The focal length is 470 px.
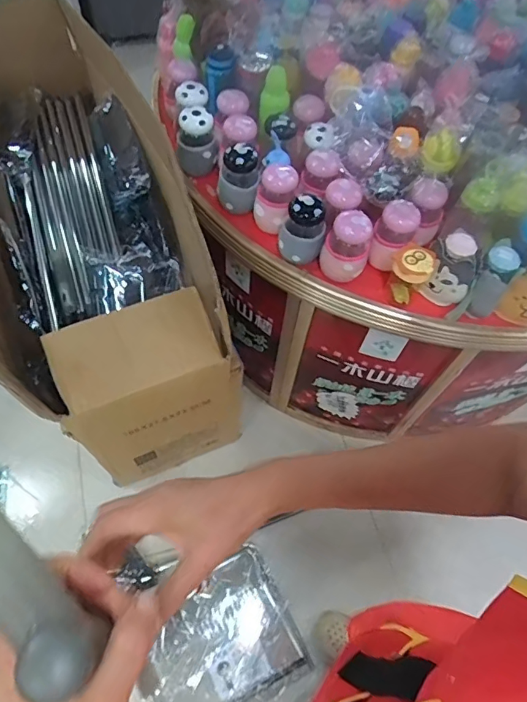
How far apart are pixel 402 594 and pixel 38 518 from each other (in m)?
1.06

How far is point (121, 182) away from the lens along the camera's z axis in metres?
1.11

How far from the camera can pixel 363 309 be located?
94.5cm

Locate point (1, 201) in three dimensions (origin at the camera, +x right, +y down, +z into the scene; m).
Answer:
(-0.566, -0.323, 1.024)

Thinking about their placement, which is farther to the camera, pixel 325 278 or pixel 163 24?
pixel 163 24

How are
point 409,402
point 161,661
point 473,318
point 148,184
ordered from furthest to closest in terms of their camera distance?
1. point 409,402
2. point 148,184
3. point 473,318
4. point 161,661

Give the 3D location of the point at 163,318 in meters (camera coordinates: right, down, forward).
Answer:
(-0.177, -0.058, 0.835)

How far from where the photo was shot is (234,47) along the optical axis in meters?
1.02

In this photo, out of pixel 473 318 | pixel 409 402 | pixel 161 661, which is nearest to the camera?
pixel 161 661

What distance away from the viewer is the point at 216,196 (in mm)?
1071

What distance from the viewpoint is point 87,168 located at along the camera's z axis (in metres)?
1.16

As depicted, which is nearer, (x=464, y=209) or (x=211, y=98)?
(x=464, y=209)

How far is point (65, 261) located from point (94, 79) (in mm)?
614

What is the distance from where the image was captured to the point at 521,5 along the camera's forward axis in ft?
3.89

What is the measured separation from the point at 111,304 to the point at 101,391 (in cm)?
20.1

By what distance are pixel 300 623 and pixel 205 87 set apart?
52.91 inches

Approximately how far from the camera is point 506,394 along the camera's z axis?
132.5 cm

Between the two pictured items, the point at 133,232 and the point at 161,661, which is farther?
the point at 133,232

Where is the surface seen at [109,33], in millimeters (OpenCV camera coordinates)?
(-777, -1608, 2398)

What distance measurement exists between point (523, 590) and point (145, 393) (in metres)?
0.64

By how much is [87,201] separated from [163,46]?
451 mm

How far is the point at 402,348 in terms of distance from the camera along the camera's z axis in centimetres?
104.7

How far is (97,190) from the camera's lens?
1123 mm
